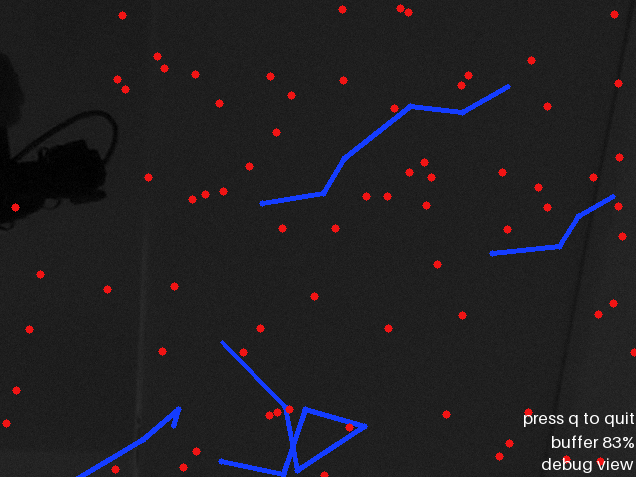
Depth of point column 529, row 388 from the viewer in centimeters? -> around 89.3cm
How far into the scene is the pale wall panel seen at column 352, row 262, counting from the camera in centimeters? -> around 84.1cm
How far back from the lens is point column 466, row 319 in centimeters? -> around 86.6cm
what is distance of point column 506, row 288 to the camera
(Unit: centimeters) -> around 86.1cm
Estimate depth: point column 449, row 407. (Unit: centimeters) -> around 89.0cm
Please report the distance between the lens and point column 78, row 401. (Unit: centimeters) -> around 192.7cm
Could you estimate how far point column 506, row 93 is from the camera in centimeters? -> around 81.3cm
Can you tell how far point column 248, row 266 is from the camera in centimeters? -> around 83.4cm
